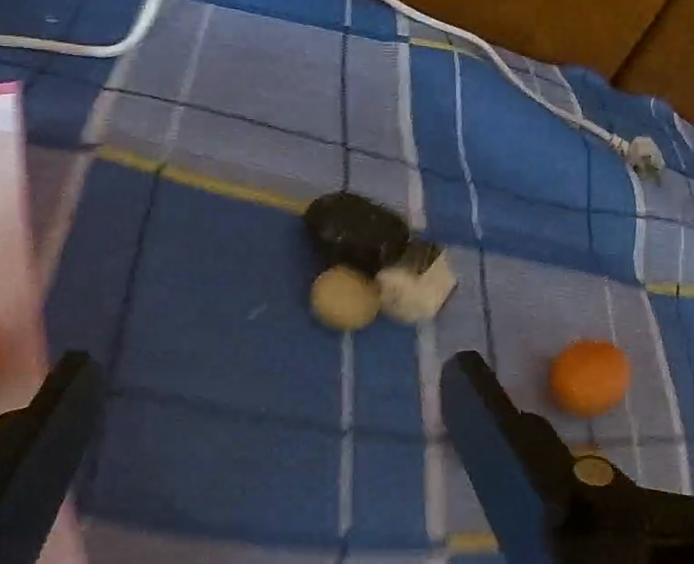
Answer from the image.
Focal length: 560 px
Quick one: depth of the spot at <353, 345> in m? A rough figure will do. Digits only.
0.24
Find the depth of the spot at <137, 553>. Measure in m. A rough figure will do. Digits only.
0.17
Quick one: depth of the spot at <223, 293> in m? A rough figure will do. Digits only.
0.23
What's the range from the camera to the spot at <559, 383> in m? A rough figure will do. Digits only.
0.26
